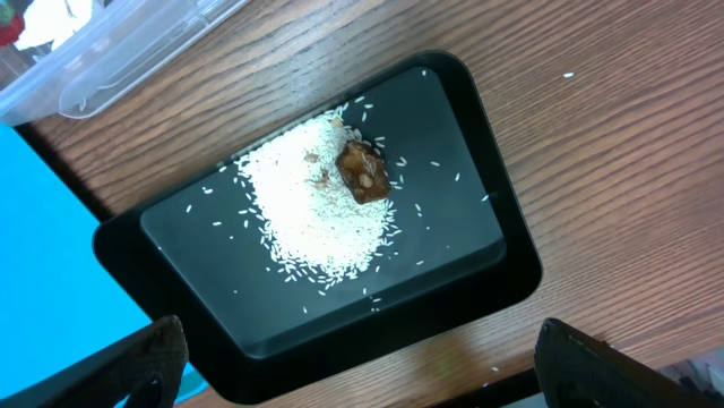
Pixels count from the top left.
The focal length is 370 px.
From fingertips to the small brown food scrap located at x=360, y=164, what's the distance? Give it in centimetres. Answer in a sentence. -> Right now, the small brown food scrap located at x=360, y=164 is 16.1 cm from the gripper tips.
